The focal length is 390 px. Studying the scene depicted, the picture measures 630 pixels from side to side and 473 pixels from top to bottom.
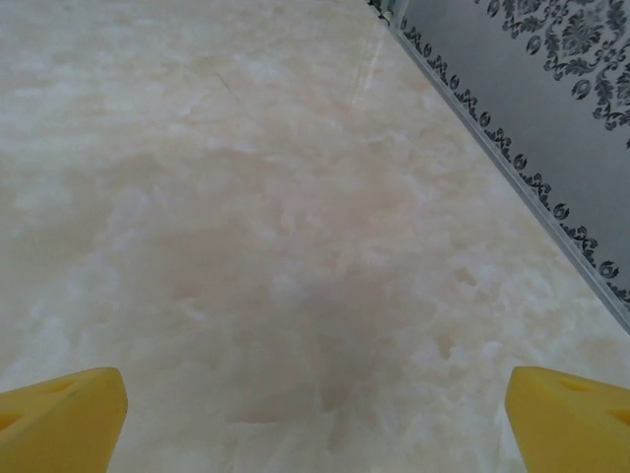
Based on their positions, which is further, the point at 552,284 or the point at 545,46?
the point at 545,46

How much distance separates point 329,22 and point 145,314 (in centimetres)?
32.5

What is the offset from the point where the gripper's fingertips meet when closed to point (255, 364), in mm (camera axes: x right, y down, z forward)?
(-30, 25, 95)

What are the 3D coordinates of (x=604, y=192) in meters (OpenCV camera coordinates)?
(0.220, -0.036, 0.291)

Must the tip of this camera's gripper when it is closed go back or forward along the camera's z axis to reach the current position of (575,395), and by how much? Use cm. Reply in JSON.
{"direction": "back", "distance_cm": 1.9}

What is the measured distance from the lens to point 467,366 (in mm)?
204

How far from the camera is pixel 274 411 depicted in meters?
0.178

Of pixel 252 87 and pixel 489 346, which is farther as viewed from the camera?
pixel 252 87

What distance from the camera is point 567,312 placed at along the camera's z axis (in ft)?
0.759

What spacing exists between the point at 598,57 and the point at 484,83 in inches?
4.21

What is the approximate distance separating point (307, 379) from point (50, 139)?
219 millimetres

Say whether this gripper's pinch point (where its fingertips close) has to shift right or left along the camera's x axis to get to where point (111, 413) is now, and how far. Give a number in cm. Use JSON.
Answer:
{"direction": "left", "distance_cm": 4.8}

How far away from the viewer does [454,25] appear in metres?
0.395

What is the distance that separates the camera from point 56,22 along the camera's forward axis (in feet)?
1.023

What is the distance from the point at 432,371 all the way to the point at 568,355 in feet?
0.275

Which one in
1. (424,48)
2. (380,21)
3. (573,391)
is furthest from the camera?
(424,48)

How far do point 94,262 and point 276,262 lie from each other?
9.6cm

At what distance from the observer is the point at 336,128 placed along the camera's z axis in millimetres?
291

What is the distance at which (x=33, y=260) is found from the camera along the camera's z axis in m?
0.200

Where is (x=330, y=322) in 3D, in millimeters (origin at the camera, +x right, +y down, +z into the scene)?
(8, 44, 206)

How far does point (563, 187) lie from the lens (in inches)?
12.64

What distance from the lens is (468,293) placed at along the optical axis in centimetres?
22.9

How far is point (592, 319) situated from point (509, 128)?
198 mm

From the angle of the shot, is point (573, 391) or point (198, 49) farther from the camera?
point (198, 49)

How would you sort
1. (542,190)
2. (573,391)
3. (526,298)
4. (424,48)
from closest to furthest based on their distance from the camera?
(573,391) < (526,298) < (542,190) < (424,48)

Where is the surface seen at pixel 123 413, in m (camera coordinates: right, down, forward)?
(-0.047, 0.042, 0.094)

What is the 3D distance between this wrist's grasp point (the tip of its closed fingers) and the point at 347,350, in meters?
0.109
